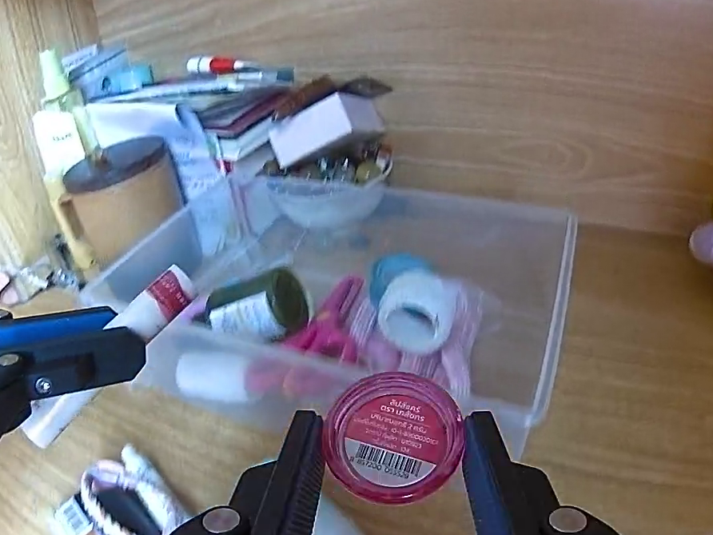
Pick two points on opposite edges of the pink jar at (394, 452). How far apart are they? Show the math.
Real size ≈ 3.3 cm
Endpoints: (394, 373), (394, 505)
Size in the image = 505 - 373 = 132 px
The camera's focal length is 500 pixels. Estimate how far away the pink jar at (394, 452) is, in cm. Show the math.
Depth = focal length · real size / size in the image = 500 · 3.3 / 132 = 12.5 cm
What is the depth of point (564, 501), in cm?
21.3
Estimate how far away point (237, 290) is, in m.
0.283
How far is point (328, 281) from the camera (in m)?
0.363
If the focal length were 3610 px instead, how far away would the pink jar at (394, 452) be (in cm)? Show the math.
Depth = focal length · real size / size in the image = 3610 · 3.3 / 132 = 90.2 cm
